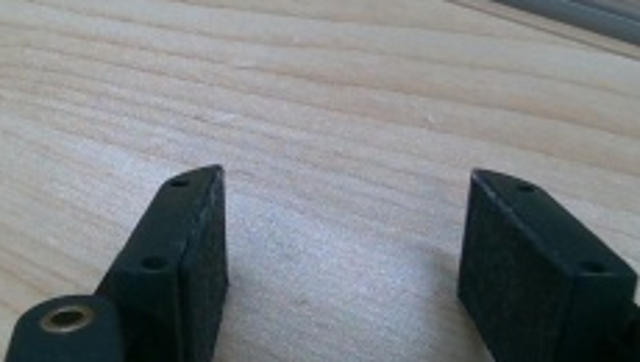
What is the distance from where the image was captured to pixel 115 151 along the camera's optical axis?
0.121m

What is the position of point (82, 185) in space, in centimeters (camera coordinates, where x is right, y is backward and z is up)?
(-4.7, -11.6, -0.1)

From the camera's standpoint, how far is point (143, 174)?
0.388ft

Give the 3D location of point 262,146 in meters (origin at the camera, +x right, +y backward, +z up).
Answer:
(-0.012, -0.123, 0.007)

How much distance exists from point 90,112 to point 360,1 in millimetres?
68

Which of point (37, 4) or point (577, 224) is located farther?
point (37, 4)

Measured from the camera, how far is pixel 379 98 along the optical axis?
13.1 centimetres

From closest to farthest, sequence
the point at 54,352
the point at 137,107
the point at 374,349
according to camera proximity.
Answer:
the point at 54,352
the point at 374,349
the point at 137,107

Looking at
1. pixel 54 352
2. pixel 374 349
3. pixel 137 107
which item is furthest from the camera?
pixel 137 107

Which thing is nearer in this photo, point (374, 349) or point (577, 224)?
point (577, 224)

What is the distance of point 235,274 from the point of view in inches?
4.25

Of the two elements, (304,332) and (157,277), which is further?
(304,332)

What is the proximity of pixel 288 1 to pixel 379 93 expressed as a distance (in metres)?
0.035

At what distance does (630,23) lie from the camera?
0.144 m

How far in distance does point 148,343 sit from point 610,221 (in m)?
0.090

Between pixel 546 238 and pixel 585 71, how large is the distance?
7.7cm

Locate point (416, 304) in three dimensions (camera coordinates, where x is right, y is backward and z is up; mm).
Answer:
(17, -107, -22)

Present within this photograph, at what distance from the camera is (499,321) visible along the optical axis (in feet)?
0.273

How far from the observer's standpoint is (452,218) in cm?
11.6

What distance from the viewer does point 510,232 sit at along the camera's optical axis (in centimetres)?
7.9

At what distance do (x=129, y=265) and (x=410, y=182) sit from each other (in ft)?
0.216

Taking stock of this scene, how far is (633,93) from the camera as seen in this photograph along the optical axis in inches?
5.29

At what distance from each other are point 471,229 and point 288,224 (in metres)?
0.037
